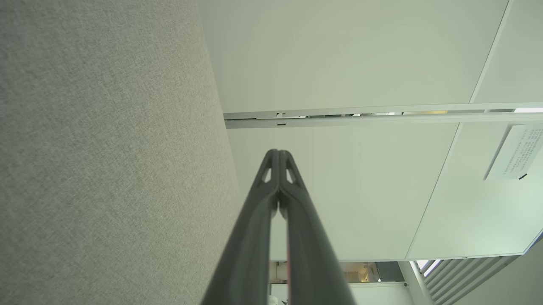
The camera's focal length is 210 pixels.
The depth of the surface at column 486, row 151 exceeds that of the surface at column 303, row 27 by 0.146 m.
The camera's distance to the surface at column 348, row 190 comes out to 0.872 m.
The z-distance from the camera to the surface at column 331, row 172 is 0.832 m.
